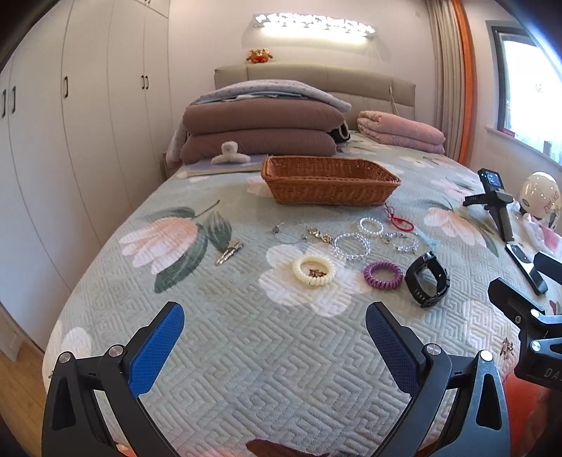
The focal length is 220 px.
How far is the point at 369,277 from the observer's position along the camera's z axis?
0.257m

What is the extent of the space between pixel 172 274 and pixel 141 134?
1592mm

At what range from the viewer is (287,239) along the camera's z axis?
1.105 feet

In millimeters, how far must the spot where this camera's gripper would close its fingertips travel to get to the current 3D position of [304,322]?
103

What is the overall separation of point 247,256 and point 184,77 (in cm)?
217.2

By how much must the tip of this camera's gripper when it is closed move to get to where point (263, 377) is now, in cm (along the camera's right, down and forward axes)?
(-1.2, 8.8, 3.7)

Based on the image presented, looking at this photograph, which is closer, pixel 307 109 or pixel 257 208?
pixel 257 208

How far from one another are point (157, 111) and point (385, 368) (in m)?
2.127

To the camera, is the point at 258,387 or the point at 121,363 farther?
the point at 258,387

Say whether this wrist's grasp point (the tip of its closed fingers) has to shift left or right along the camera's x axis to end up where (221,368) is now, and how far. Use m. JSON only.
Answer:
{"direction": "left", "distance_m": 0.052}

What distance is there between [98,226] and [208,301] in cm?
118.6

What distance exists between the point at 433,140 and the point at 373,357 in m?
1.677

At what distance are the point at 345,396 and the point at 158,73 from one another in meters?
2.283

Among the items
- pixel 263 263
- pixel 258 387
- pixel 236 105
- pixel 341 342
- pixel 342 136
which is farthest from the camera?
pixel 342 136

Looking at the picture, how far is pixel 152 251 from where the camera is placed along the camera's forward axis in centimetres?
31.8

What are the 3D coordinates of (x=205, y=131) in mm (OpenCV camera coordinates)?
(-275, -418, 728)

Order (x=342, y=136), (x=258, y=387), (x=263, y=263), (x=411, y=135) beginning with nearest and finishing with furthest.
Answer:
(x=258, y=387), (x=263, y=263), (x=342, y=136), (x=411, y=135)

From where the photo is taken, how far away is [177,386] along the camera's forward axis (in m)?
0.152

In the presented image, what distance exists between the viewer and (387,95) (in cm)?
148.9

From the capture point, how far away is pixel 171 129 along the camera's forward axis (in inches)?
69.28

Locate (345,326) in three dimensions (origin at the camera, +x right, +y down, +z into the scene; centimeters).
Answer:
(7.2, 9.0, 20.7)

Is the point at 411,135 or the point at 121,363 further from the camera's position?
the point at 411,135

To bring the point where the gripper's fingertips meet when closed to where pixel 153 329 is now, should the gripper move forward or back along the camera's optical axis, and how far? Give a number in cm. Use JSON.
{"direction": "back", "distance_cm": 5.3}

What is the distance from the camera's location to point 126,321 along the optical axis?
0.669ft

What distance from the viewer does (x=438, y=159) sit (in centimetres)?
103.8

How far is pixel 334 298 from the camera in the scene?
9.41 inches

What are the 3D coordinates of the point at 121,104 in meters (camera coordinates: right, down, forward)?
(-1.050, -0.917, 0.957)
